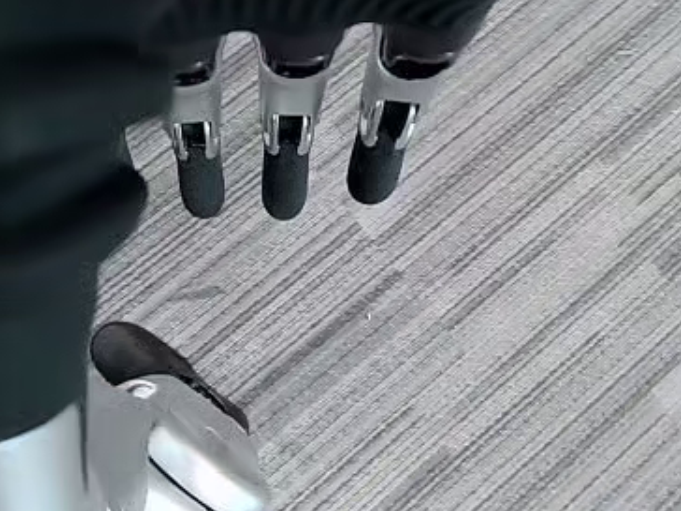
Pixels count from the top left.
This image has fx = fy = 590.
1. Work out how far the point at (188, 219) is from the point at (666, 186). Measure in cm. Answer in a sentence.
I'd say 53 cm.
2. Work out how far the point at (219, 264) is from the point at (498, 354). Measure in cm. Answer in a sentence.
They're about 31 cm apart.
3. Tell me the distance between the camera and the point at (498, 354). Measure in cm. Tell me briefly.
Close to 65 cm.
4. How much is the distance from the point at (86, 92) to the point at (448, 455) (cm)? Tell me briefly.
61 cm
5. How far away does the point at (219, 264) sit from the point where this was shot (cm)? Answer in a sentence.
It's roughly 57 cm from the lens.
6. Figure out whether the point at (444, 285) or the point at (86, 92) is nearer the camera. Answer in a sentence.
The point at (86, 92) is closer.
